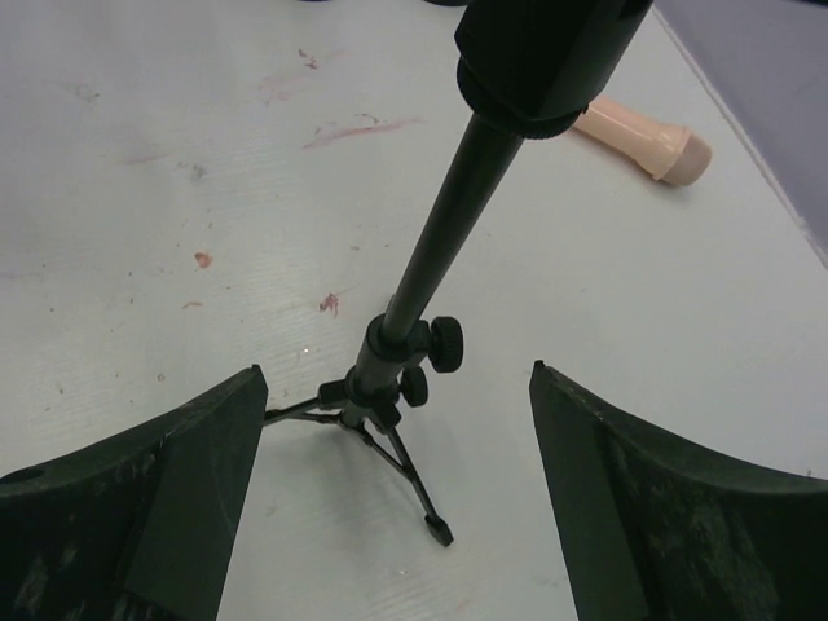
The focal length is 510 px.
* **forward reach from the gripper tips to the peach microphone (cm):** 31.4
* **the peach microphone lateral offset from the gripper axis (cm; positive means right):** 22.7
